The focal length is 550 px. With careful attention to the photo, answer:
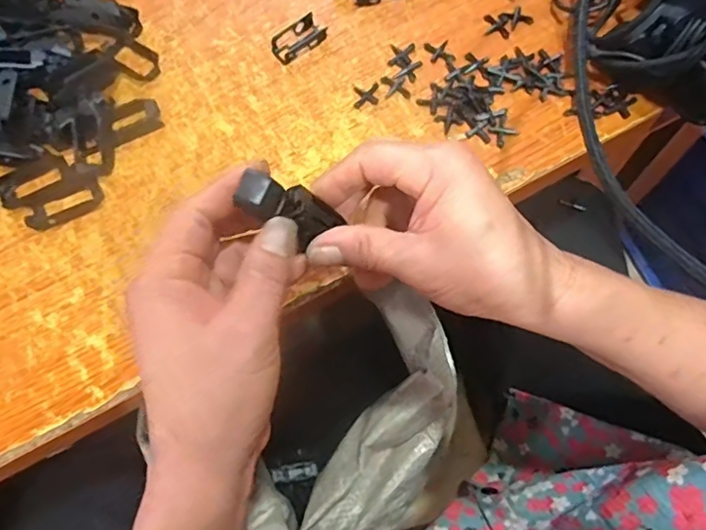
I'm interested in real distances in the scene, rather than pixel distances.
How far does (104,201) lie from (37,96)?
9.2 centimetres

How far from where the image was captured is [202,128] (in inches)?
15.29

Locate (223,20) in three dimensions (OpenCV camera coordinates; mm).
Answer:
(-98, -186, 423)

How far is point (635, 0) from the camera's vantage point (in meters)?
0.398

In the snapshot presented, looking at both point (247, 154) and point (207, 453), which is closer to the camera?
point (207, 453)

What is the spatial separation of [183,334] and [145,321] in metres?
0.019

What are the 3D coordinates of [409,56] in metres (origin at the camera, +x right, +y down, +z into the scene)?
(0.041, -0.150, 0.397)

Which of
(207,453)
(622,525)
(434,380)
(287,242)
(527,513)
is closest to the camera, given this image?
(207,453)

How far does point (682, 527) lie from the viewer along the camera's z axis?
273 mm

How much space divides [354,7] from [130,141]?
0.630ft

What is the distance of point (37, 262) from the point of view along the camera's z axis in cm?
36.1

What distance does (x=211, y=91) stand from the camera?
0.398m

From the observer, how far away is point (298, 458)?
2.357 feet

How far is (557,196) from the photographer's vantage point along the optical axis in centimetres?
49.6

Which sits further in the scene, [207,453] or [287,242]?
[287,242]

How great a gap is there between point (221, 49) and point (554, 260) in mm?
291

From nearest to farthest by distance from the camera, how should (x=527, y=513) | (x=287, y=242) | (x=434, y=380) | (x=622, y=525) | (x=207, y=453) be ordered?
(x=207, y=453), (x=287, y=242), (x=622, y=525), (x=527, y=513), (x=434, y=380)

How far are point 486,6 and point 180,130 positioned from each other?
9.46 inches

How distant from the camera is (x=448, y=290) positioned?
26.0 cm

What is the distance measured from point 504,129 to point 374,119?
8.9cm

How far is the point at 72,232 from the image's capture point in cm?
36.6

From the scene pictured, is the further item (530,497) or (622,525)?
(530,497)

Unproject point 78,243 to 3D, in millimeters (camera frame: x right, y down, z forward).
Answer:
(-179, -14, 364)
